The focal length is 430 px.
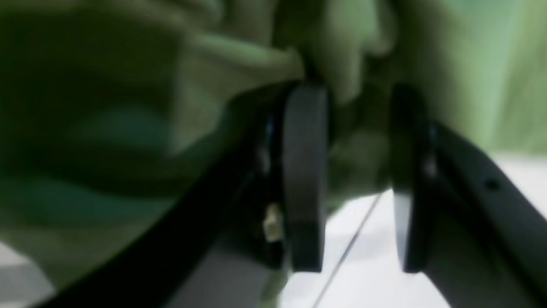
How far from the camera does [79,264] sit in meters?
0.14

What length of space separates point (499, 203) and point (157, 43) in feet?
0.29

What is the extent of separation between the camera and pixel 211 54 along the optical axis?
0.11 meters

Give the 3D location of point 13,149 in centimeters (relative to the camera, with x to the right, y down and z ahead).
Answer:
(-6.6, -0.1, 12.6)

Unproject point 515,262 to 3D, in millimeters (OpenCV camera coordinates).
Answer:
(34, 15, 57)

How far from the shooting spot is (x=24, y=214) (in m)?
0.13

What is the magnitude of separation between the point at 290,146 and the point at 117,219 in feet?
0.22

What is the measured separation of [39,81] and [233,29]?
0.161 ft

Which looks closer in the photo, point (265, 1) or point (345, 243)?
point (265, 1)

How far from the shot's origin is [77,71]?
118 millimetres

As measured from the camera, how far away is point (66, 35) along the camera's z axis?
0.376ft

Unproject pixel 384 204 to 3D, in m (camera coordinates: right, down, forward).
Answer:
(0.046, 0.021, 0.172)

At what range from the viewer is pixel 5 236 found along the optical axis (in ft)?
0.46

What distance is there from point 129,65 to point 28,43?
23 mm

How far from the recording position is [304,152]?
9.0cm

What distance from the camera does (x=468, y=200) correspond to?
0.233ft

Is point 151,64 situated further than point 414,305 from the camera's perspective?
No

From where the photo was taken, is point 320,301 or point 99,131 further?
point 320,301

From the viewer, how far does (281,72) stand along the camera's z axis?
0.12m
